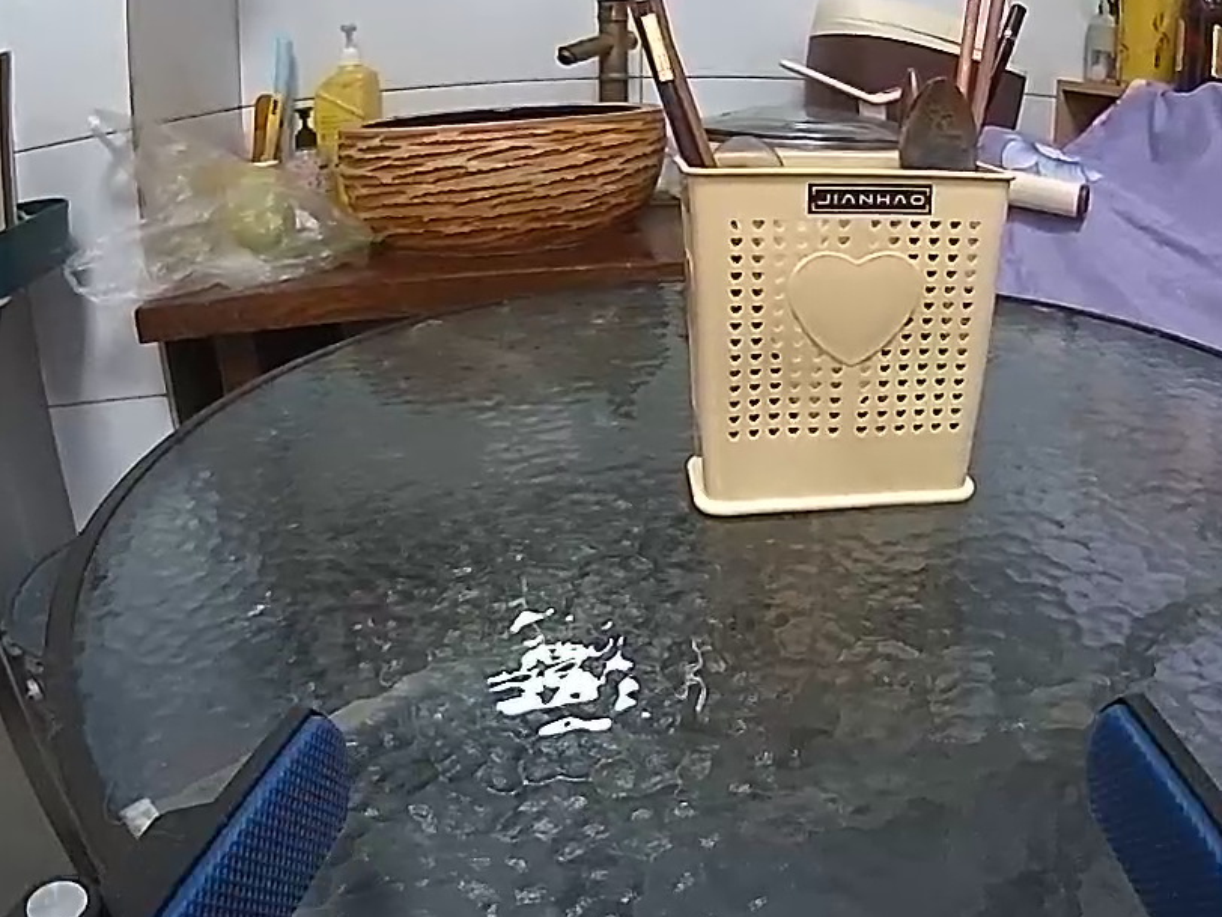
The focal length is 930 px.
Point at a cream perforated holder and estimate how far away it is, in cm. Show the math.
Location: (840, 338)
Opposite edges: (689, 335), (989, 329)
Size in pixels = sqrt((989 - 689)^2 + (335 - 329)^2) = 300 px
Physical size: about 13.3 cm
Depth = focal length * physical size / size in pixels = 930 * 13.3 / 300 = 41.2 cm
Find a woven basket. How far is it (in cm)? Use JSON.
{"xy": [498, 176], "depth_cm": 87.9}
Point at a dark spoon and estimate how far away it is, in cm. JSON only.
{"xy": [938, 127], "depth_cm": 39.3}
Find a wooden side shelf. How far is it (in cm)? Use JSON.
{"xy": [363, 292], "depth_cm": 85.7}
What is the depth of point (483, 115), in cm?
114.8
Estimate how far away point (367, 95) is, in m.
1.15
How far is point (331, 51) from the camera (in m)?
1.16
